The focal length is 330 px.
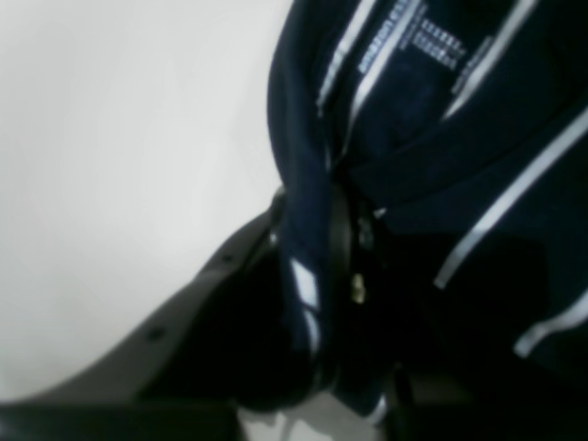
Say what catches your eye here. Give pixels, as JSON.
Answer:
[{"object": "t-shirt", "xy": [530, 183]}]

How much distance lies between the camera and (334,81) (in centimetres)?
10.1

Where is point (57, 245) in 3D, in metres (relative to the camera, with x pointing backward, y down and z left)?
(-0.149, 0.011, 0.101)

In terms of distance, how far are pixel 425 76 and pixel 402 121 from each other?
1.4 centimetres

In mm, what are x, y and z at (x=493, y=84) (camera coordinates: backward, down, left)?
(-91, -39, -57)

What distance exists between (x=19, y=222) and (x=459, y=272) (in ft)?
0.593

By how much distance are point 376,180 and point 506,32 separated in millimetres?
54

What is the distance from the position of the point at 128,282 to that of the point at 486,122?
0.145m

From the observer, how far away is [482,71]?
3.60 inches

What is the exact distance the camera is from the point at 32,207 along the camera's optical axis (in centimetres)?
14.9

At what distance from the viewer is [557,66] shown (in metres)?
0.087

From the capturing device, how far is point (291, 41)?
98mm

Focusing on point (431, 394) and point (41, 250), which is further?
point (41, 250)

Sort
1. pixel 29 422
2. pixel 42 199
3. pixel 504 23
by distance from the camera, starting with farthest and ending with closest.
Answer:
1. pixel 42 199
2. pixel 504 23
3. pixel 29 422

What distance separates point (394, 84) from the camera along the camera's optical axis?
9.8 cm

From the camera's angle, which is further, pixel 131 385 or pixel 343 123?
pixel 343 123

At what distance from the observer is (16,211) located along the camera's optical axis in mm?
152

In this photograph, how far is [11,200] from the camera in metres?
0.151
